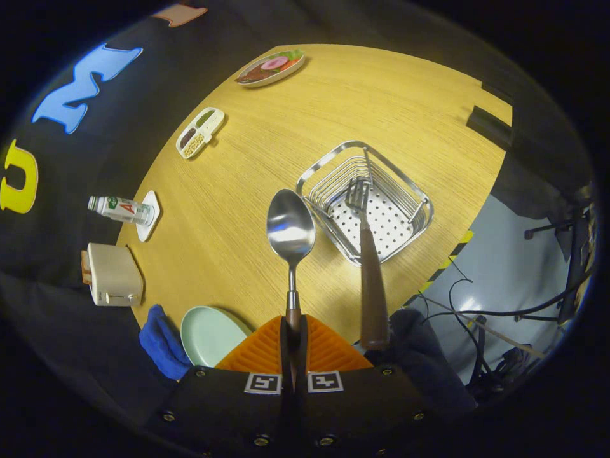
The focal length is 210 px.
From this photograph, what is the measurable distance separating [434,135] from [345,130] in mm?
131

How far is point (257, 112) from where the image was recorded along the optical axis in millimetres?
387

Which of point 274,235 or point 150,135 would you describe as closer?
point 274,235

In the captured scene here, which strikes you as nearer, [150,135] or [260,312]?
[260,312]

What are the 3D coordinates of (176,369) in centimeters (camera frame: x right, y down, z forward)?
(-24.6, 31.1, 25.2)

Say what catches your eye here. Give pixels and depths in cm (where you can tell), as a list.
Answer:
- brown wooden handle (368, 267)
- blue cloth (162, 342): 27.5 cm
- polished steel spoon (291, 232): 15.3 cm
- light wood counter (265, 146): 33.9 cm

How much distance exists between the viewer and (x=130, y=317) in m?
0.621

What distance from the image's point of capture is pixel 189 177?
429 mm

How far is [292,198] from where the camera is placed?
6.32 inches

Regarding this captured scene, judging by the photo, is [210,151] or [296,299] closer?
[296,299]

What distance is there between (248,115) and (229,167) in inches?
6.49

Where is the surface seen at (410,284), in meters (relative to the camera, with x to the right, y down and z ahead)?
(0.114, 0.066, 0.195)

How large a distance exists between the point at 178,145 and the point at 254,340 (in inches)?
23.85

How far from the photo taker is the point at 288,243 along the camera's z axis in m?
0.152

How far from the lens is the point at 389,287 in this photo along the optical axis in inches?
8.03

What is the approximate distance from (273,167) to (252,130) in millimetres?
143

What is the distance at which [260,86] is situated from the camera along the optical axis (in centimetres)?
41.8

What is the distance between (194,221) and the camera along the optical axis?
372mm
